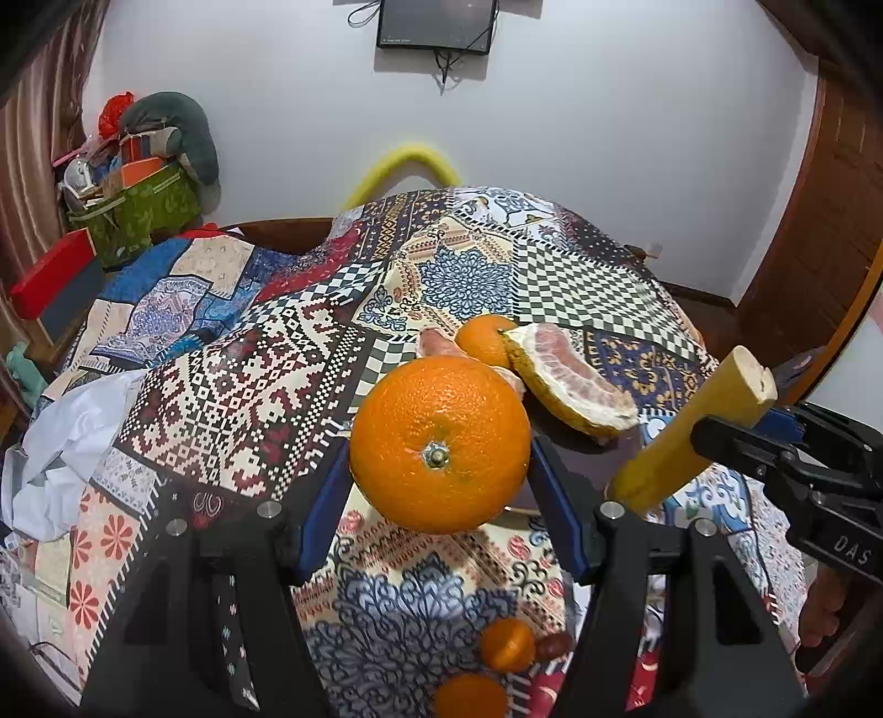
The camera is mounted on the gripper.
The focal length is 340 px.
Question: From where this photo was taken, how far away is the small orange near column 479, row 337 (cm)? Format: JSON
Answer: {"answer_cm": 27.1}

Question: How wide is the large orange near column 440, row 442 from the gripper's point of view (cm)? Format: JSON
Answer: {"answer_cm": 5.6}

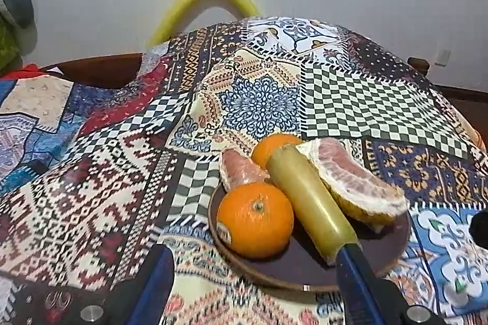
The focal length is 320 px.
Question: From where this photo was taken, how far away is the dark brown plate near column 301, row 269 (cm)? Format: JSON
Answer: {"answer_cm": 25.2}

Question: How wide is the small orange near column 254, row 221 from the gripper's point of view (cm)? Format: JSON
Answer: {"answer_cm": 6.1}

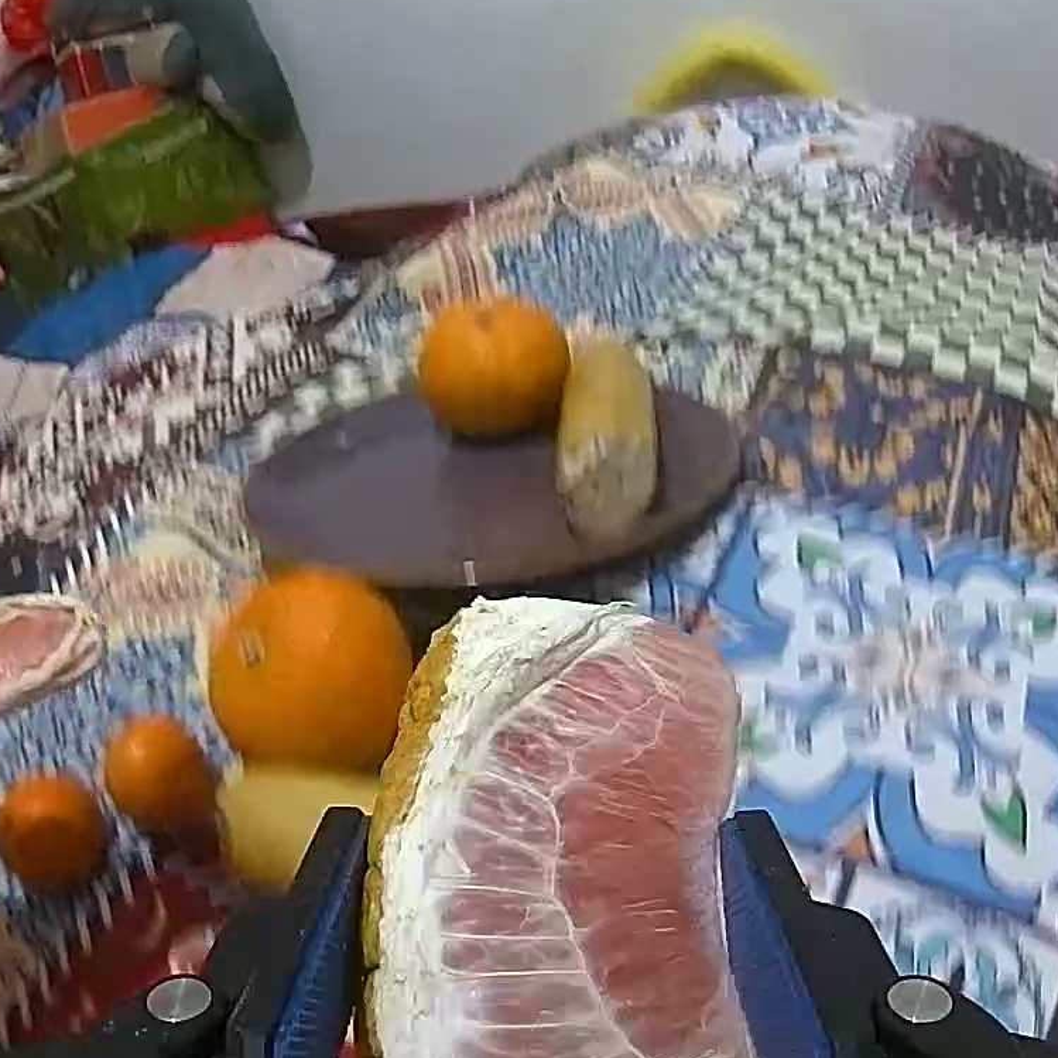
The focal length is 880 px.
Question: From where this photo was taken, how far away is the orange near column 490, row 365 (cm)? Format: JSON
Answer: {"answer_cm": 35.3}

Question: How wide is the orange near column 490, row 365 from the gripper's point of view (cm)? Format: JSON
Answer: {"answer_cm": 6.6}

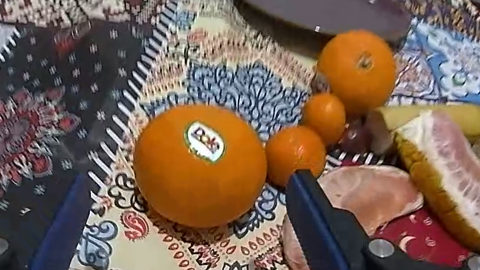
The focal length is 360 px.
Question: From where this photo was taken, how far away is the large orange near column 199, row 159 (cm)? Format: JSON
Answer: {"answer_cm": 15.0}

